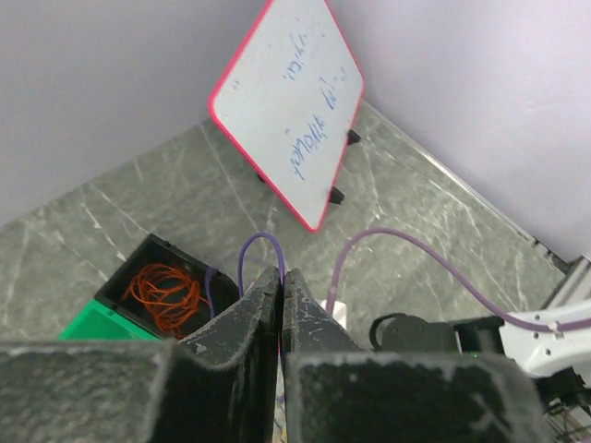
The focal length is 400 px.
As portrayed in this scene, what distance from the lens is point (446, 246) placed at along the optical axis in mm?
741

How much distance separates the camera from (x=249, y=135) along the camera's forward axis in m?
0.565

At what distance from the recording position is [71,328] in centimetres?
51.5

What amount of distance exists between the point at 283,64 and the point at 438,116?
37.9 cm

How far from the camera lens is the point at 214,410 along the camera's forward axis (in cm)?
4.7

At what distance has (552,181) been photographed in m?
0.727

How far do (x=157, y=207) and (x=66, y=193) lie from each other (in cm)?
16.2

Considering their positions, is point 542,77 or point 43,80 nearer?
point 43,80

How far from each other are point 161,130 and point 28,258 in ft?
1.038

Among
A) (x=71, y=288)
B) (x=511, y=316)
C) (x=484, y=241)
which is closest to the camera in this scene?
(x=511, y=316)

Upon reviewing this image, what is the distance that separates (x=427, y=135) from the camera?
0.887 m

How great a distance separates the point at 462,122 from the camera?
0.801m

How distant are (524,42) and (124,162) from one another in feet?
2.378

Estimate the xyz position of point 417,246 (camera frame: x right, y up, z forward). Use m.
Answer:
(0.226, -0.047, 0.734)

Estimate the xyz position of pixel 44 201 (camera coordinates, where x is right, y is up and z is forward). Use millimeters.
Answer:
(-433, 34, 690)

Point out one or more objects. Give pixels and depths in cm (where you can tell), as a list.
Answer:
- black plastic bin (127, 266): 56.9 cm
- thin dark purple cable (263, 234)
- distant red-framed whiteboard (290, 101): 65.2 cm

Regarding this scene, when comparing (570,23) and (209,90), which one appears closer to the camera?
(570,23)

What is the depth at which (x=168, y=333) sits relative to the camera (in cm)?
58.7
